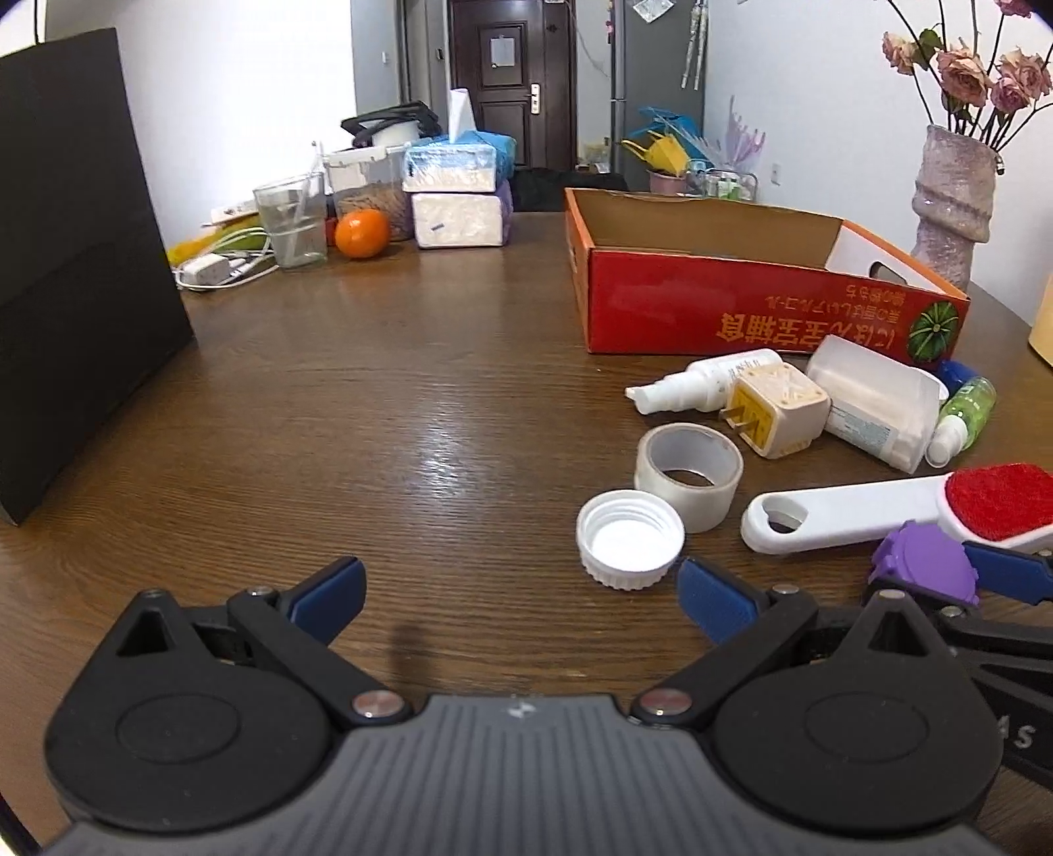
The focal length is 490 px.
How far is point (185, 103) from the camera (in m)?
1.990
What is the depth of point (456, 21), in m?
3.318
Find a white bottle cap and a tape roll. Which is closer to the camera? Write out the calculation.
White bottle cap: at (630, 533), depth ≈ 18.1 cm
Tape roll: at (682, 447), depth ≈ 21.8 cm
Comparison: 18.1 < 21.8
Answer: white bottle cap
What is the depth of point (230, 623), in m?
0.079
